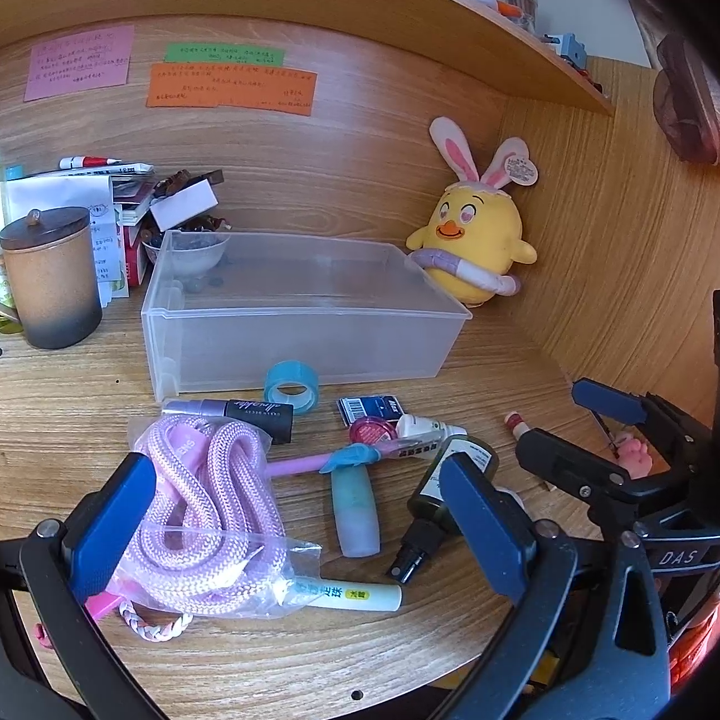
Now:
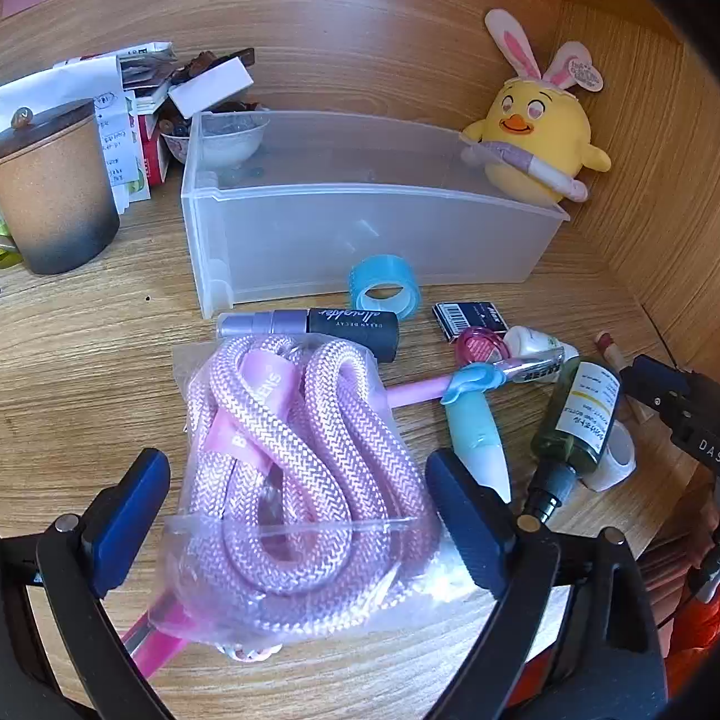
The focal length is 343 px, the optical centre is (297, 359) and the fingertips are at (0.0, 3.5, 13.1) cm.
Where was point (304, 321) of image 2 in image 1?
[223, 408]
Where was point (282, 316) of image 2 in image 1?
[208, 403]
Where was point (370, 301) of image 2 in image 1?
[281, 396]
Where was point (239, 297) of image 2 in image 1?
[184, 388]
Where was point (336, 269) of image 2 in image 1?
[257, 371]
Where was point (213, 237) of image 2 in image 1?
[164, 343]
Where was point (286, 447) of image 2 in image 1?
[189, 487]
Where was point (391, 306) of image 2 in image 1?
[297, 400]
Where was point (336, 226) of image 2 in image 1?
[261, 338]
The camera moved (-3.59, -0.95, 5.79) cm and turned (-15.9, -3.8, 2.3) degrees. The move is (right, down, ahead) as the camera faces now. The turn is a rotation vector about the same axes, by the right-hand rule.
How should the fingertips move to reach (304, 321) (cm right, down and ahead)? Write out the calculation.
Same point in image 1: (223, 408)
Lens distortion: small
Without the rotation = (223, 408) rotated by (15.9, 3.8, -2.3) degrees = (247, 315)
Disparity in x = 247 - 304 = -57 px
Pixels from centre = 247 - 297 = -50 px
Depth = (focal length × move right - pixels from centre × move ahead) / disparity = (343 × (-3.59) - (-50) × 5.79) / (-57) = (-1231.37 - (-289.5)) / (-57) = -941.87 / (-57) = 16.5 cm
Right of the camera = (x - centre x) × depth / focal length = (304 - 297) × 16.5 / 343 = 0.3 cm
Down from the camera = (y - centre y) × depth / focal length = (321 - 359) × 16.5 / 343 = -1.8 cm
From the fingertips = (right, down, depth) - fingertips = (0.3, -1.8, 16.5) - (0.0, 3.5, 13.1) = (0.3, -5.3, 3.4) cm
Would the fingertips close on that exact spot? no
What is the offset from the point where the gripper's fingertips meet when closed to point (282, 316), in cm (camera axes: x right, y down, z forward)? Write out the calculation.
Same point in image 1: (208, 403)
Lens distortion: small
Without the rotation = (208, 403) rotated by (15.9, 3.8, -2.3) degrees = (232, 310)
Disparity in x = 232 - 282 = -50 px
Pixels from centre = 232 - 297 = -65 px
Depth = (focal length × move right - pixels from centre × move ahead) / disparity = (343 × (-3.59) - (-65) × 5.79) / (-50) = (-1231.37 - (-376.35)) / (-50) = -855.02 / (-50) = 17.1 cm
Right of the camera = (x - centre x) × depth / focal length = (282 - 297) × 17.1 / 343 = -0.7 cm
Down from the camera = (y - centre y) × depth / focal length = (316 - 359) × 17.1 / 343 = -2.1 cm
From the fingertips = (right, down, depth) - fingertips = (-0.7, -2.1, 17.1) - (0.0, 3.5, 13.1) = (-0.7, -5.6, 4.0) cm
Would the fingertips close on that exact spot? no
